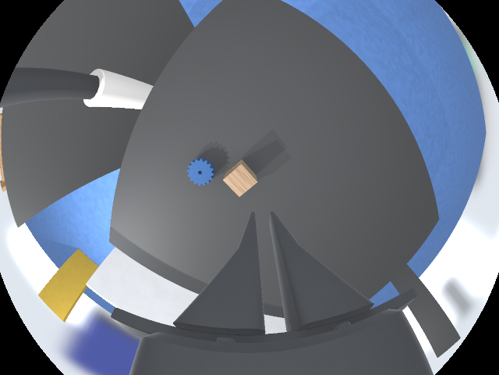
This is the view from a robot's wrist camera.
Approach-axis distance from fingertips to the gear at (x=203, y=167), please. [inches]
Approx. 6.2 inches.
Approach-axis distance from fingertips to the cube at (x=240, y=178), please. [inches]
Approx. 5.5 inches.
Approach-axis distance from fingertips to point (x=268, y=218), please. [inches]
Approx. 7.0 inches.
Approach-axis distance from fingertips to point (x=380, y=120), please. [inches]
Approx. 7.3 inches.
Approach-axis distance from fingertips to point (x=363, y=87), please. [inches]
Approx. 7.3 inches.
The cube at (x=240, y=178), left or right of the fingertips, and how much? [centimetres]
My estimate is 2.2 centimetres left.
